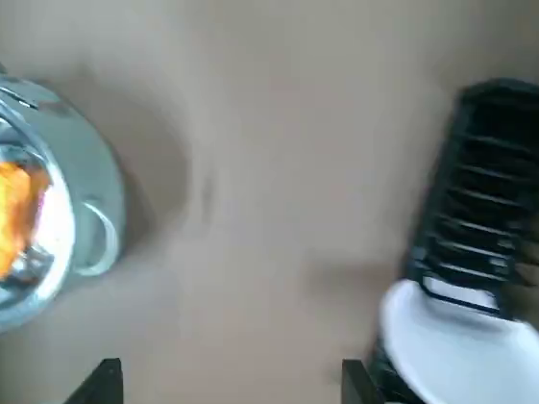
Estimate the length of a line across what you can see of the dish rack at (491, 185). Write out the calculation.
True size ≈ 23.6 cm
Edge pixels: (462, 305), (530, 85)
Apparent size = √((530 − 462)² + (305 − 85)²) = 230 px
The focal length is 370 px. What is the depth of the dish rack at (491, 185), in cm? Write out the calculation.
Distance = focal length × true size ÷ apparent size = 370 × 23.6 ÷ 230 = 38.0 cm
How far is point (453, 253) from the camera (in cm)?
41.6
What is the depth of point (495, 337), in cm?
42.7
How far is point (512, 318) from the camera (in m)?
0.423
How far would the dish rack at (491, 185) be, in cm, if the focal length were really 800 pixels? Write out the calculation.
Distance = focal length × true size ÷ apparent size = 800 × 23.6 ÷ 230 = 82.1 cm
